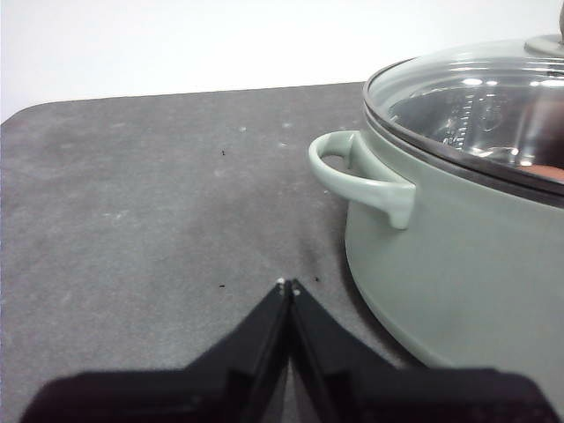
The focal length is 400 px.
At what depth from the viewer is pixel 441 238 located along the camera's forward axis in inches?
7.23

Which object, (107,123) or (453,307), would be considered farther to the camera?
(107,123)

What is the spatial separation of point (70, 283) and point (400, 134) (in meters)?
0.267

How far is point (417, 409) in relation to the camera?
0.052 metres

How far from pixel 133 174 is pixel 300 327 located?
410mm

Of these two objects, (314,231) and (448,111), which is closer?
(448,111)

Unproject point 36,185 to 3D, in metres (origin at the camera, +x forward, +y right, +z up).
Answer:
(0.443, -0.278, 0.029)

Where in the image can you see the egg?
(548, 167)

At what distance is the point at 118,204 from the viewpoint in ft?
1.327

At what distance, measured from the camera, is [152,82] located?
2.338ft

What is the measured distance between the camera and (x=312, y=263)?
1.044ft

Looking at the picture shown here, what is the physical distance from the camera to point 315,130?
544 millimetres

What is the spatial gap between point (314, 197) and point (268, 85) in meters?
0.417

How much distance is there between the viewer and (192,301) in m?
0.288

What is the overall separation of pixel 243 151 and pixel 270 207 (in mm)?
138

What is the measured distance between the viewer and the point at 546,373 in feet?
0.568

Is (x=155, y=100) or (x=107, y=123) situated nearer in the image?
(x=107, y=123)

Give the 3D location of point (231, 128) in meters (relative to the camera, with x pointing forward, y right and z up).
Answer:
(0.567, -0.081, 0.119)
